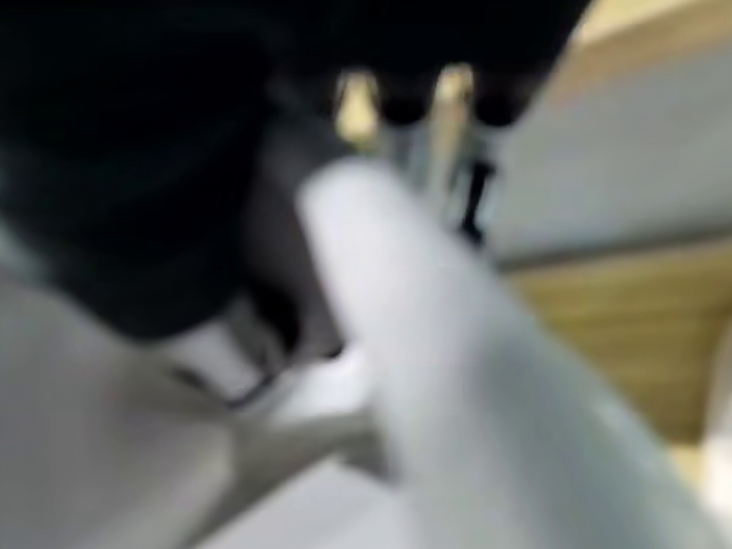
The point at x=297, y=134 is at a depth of 7 centimetres.
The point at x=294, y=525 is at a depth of 11 centimetres.
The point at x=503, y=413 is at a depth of 5 centimetres.
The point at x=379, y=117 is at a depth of 10 centimetres.
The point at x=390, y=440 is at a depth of 6 centimetres.
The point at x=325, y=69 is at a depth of 7 centimetres.
